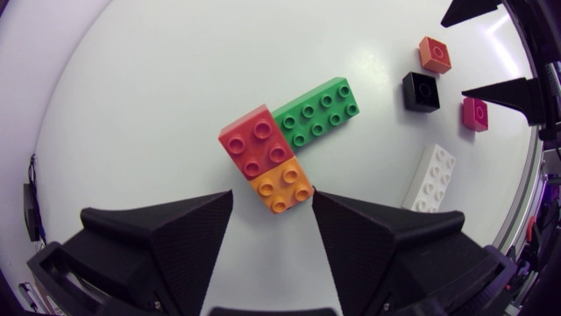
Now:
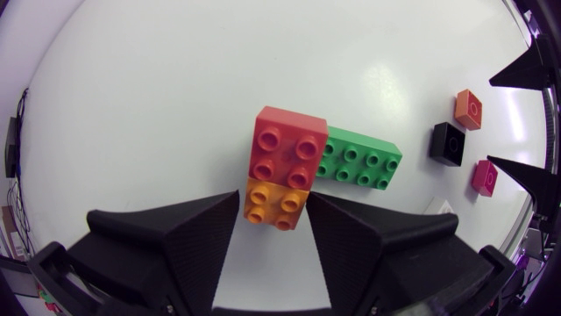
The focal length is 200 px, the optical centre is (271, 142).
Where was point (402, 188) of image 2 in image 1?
[389, 145]
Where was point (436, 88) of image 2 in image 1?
[396, 46]
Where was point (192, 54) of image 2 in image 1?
[175, 84]
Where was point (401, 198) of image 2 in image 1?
[390, 155]
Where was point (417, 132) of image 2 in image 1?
[387, 90]
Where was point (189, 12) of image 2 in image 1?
[164, 50]
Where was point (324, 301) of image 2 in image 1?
hidden
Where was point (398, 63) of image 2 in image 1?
[351, 36]
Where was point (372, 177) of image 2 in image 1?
moved
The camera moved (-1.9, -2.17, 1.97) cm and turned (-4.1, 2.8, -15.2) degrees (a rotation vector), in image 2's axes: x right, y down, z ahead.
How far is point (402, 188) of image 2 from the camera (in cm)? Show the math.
Same point in image 1: (389, 145)
Lens distortion: too large to triangulate
Depth by eye ≈ 14.2 cm
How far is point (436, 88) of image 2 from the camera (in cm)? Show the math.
Same point in image 1: (396, 46)
Lens distortion: too large to triangulate
Depth by eye ≈ 14.5 cm
